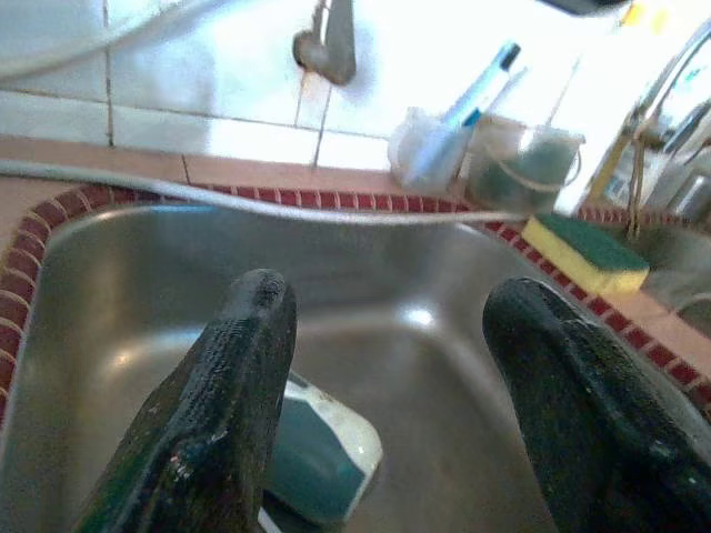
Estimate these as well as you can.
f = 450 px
[request] which is deeper the point at [18, 294] or the point at [577, 378]
(A) the point at [18, 294] (B) the point at [577, 378]
[reply] (A) the point at [18, 294]
[request] Find which of the point at [296, 414] and the point at [674, 183] lies farther from the camera.
(A) the point at [674, 183] (B) the point at [296, 414]
[reply] (A) the point at [674, 183]
[request] When you look at this picture and think about how far things are from the camera, which would you say is nearer, the point at [513, 284] or the point at [190, 116]?
(A) the point at [513, 284] (B) the point at [190, 116]
[reply] (A) the point at [513, 284]
[request] I'd like the distance from the camera to the point at [260, 59].
(A) 29.8 in (B) 15.5 in
[reply] (B) 15.5 in
